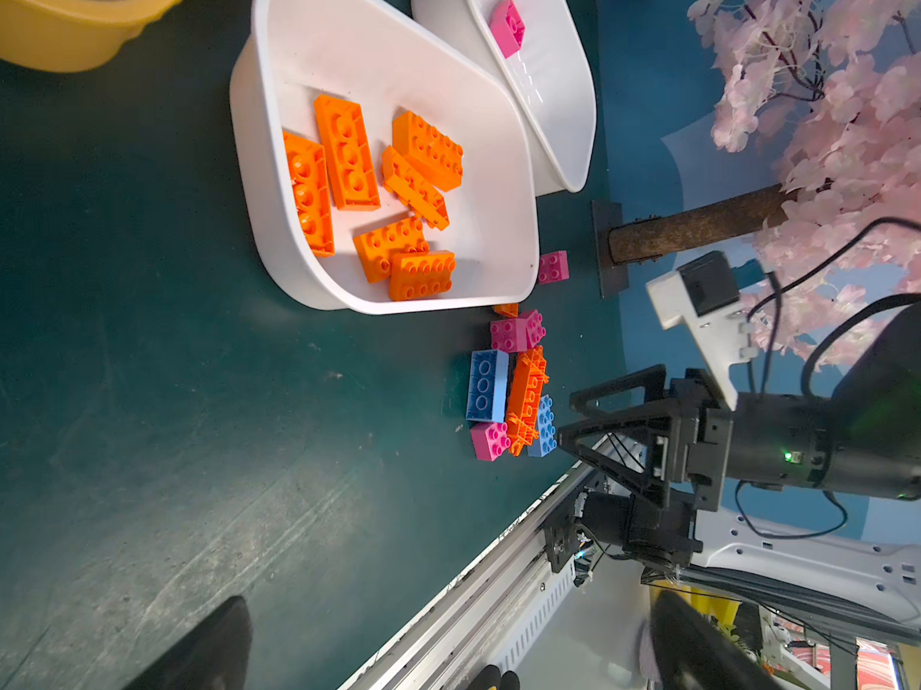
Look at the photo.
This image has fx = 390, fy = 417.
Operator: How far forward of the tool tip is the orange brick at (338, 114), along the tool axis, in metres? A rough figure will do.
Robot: Depth-wise, along the approach, the orange brick at (338, 114) lies in front of the fingers by 0.25 m.
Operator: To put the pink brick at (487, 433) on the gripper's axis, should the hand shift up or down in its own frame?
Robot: In the tool frame, pointing straight at the pink brick at (487, 433) requires the gripper to move down.
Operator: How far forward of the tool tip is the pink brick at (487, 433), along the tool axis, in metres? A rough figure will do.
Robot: Depth-wise, along the approach, the pink brick at (487, 433) lies in front of the fingers by 0.26 m.
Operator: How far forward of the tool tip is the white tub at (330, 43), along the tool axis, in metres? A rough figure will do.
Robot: Depth-wise, along the approach, the white tub at (330, 43) lies in front of the fingers by 0.24 m.
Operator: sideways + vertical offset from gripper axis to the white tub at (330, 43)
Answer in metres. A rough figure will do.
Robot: The sideways and vertical offset from the gripper's axis to the white tub at (330, 43) is 0.07 m to the left and 0.15 m up.
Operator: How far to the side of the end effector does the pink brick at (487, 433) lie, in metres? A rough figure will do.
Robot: The lateral offset of the pink brick at (487, 433) from the gripper fingertips is 0.04 m to the right.
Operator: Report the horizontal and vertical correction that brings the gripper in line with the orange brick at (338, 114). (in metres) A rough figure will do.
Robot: To center the orange brick at (338, 114) on the tool axis, the gripper moves 0.07 m to the left and 0.12 m up.
